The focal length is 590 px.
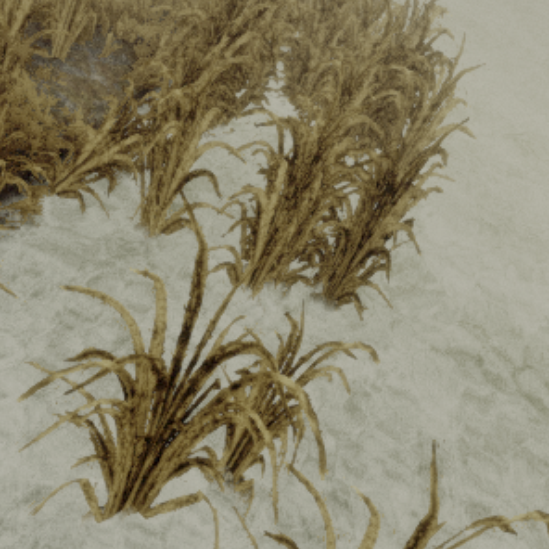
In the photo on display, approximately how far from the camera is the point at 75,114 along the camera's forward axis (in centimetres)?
495

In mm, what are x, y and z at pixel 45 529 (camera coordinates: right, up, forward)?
(-1174, -1270, 3109)

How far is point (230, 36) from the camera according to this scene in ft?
16.7

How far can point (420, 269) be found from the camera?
236 inches

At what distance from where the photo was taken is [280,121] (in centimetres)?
389

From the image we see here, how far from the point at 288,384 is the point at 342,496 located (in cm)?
217

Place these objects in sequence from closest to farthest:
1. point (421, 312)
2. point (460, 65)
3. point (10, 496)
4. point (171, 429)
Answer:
point (171, 429)
point (10, 496)
point (421, 312)
point (460, 65)

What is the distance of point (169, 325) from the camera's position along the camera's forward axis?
4.32m

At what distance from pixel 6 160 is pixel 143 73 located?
3023mm

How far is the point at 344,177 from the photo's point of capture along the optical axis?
157 inches

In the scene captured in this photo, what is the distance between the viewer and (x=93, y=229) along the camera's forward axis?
470 centimetres

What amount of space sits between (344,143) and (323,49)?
8.85 feet

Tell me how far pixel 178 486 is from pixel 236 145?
155 inches

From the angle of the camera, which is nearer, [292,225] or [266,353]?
[266,353]

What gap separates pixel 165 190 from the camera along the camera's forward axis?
424 centimetres

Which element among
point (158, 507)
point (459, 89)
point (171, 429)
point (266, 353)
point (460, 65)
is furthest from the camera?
point (460, 65)

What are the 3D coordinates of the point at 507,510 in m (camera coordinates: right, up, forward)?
(1.53, -1.54, 4.32)

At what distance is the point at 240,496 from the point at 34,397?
1.35 meters

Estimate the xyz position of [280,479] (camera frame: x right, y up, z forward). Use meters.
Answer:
(0.02, -1.22, 3.82)

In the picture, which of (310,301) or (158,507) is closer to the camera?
(158,507)

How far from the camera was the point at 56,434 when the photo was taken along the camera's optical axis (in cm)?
346

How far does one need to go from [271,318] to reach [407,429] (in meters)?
1.25

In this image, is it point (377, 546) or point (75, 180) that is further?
point (75, 180)
